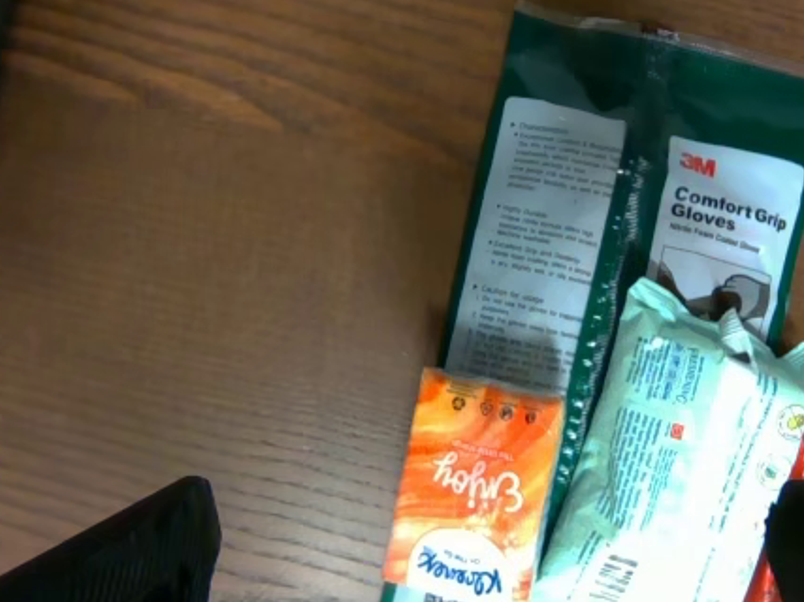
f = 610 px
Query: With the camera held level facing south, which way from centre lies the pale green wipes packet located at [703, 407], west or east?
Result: west
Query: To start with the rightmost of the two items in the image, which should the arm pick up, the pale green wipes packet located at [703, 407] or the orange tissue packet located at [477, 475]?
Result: the pale green wipes packet
